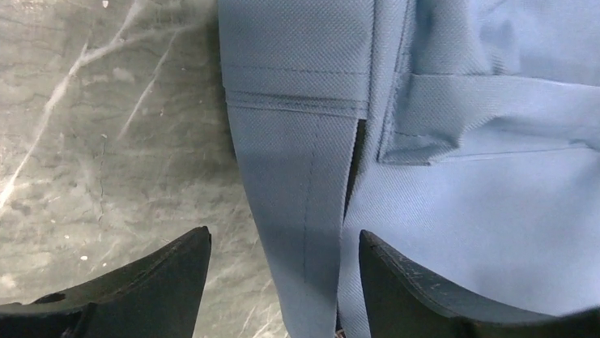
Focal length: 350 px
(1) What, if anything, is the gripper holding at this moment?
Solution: Apparently nothing; its jaws are open.
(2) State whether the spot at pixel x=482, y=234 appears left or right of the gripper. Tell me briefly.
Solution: Right, judging by the image.
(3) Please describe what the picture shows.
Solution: The picture shows two dark gripper fingers positioned on either side of a strip of stitched blue fabric, which lies beside more folded blue fabric on a grey surface with pale streaks.
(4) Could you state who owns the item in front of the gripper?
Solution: The owner of the item cannot be determined from the photo.
